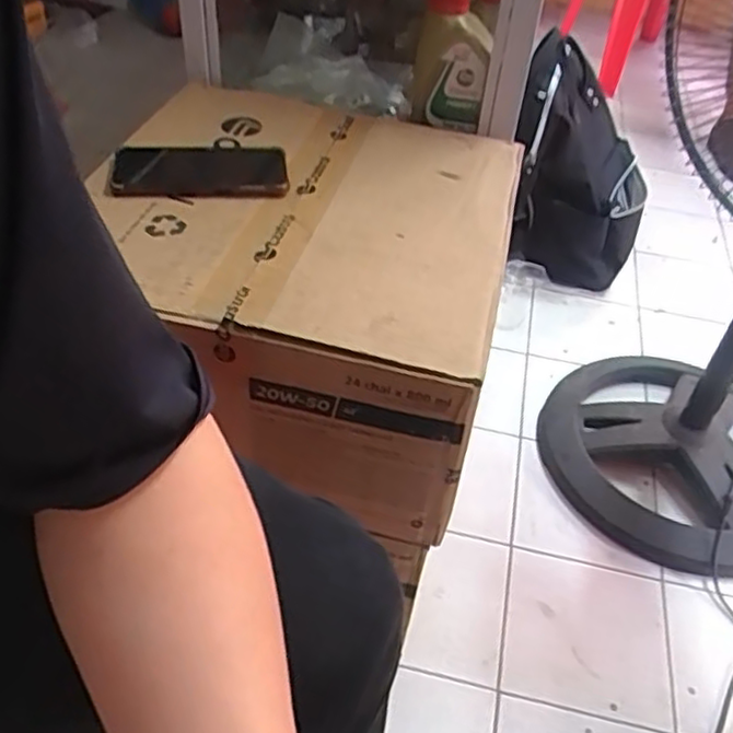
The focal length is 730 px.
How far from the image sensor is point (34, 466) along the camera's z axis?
268 millimetres

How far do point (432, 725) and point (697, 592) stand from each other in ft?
1.335

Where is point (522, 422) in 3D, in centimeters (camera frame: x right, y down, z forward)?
(24.5, 8.9, 114.8)

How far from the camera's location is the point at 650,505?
1.050m

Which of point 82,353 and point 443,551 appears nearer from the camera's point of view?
point 82,353

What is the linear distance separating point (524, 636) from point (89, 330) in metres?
0.782

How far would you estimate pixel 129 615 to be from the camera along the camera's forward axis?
0.277 meters

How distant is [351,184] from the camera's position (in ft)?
2.372

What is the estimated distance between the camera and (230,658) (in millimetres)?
275

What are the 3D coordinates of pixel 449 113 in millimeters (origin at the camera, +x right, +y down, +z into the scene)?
(96, -293, 845)

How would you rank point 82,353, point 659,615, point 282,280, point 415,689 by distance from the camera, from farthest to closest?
point 659,615 → point 415,689 → point 282,280 → point 82,353

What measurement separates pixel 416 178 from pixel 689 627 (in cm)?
66.2

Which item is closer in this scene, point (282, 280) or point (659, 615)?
point (282, 280)

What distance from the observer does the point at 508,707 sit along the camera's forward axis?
83.2 cm

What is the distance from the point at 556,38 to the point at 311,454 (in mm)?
949

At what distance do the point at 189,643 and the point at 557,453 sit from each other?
0.898 metres

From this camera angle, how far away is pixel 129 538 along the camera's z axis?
11.04 inches

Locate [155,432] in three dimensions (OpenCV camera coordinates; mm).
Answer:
(-80, 25, 278)

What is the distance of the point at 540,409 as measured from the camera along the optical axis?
117.0cm

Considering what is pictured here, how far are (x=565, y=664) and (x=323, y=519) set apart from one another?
616mm

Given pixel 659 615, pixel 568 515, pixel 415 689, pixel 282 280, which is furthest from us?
pixel 568 515

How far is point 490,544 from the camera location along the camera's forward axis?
98.9 centimetres
